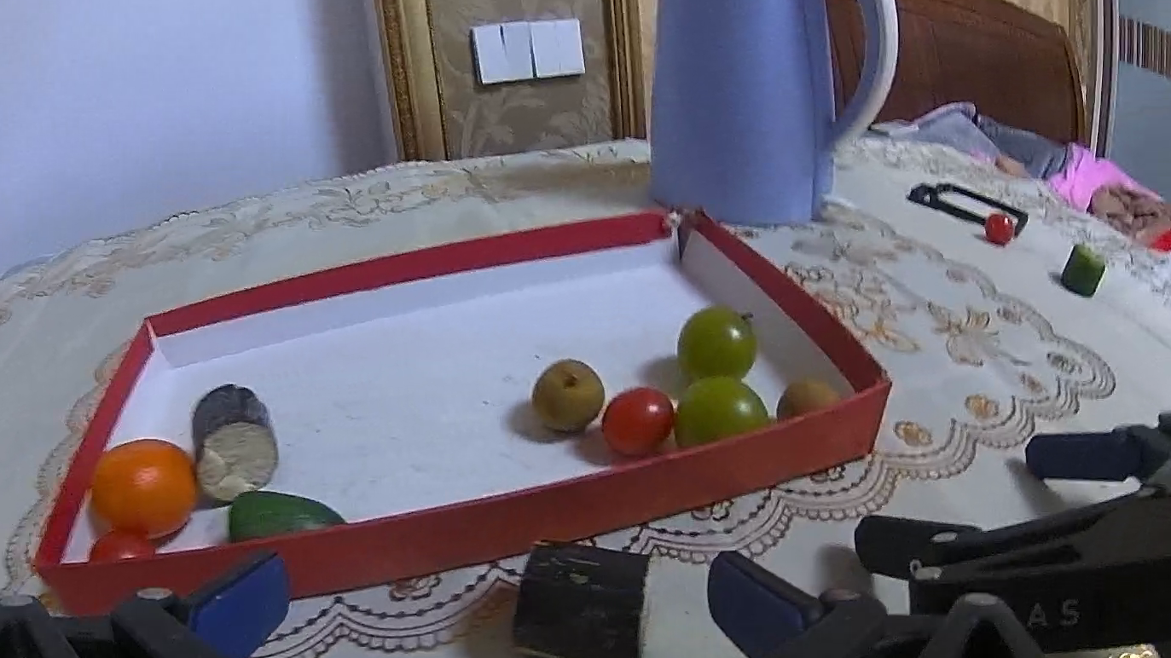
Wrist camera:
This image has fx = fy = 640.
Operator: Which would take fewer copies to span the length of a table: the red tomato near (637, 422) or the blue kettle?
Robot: the blue kettle
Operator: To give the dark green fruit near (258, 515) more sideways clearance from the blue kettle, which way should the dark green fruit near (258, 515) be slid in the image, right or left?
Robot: left
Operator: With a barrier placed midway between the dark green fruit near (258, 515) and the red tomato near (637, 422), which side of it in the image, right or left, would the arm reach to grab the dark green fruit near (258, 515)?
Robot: left
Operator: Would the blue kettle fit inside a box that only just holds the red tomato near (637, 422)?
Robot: no
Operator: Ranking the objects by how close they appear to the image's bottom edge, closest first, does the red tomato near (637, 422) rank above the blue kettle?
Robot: yes
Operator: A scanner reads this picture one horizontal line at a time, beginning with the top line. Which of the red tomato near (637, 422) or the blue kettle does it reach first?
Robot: the blue kettle
